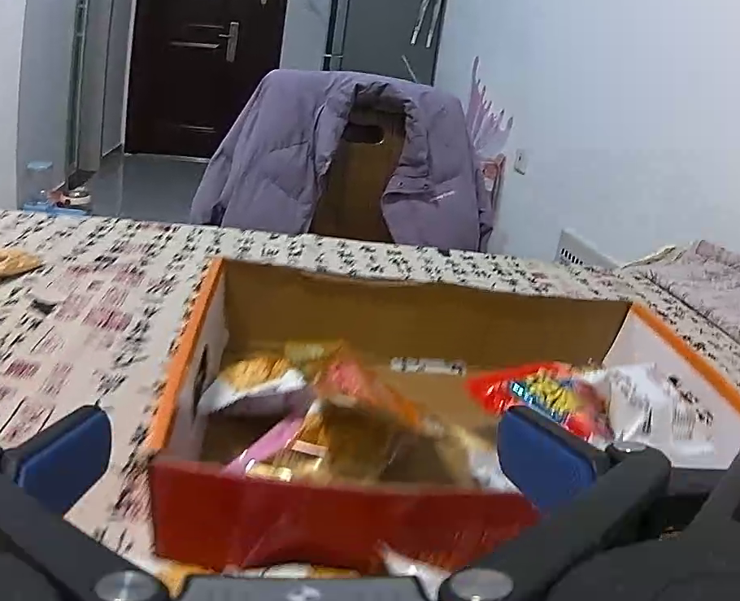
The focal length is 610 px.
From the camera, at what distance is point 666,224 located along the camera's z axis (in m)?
1.243

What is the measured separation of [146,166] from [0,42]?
2.005 metres

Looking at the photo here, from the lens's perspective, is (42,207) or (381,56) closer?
(42,207)

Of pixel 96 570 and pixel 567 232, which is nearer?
pixel 96 570

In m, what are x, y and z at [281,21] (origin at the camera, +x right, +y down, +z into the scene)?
(-0.653, -2.158, 4.332)

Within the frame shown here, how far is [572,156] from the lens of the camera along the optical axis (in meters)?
1.673

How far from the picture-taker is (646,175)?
1.325 metres

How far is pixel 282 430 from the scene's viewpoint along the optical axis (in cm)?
28.6

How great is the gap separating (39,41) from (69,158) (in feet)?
3.197

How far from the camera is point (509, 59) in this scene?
2.107 meters

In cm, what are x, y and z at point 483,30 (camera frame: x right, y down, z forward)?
(50.1, -112.7, 236.7)

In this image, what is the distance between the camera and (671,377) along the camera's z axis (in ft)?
1.300

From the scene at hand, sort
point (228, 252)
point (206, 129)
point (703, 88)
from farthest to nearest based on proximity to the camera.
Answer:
point (206, 129) > point (703, 88) > point (228, 252)

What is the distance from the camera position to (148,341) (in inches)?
16.70

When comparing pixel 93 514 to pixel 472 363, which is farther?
pixel 472 363

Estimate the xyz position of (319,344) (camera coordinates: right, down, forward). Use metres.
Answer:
(-0.037, 0.032, 0.441)

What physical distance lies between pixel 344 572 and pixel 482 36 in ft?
8.301

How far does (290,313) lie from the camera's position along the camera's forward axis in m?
0.430

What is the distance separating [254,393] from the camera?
1.063 ft

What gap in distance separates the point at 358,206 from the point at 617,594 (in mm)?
1241

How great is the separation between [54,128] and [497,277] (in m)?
2.954

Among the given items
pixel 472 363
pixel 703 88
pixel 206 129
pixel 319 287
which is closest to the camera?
pixel 319 287

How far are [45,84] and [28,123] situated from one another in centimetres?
29.6
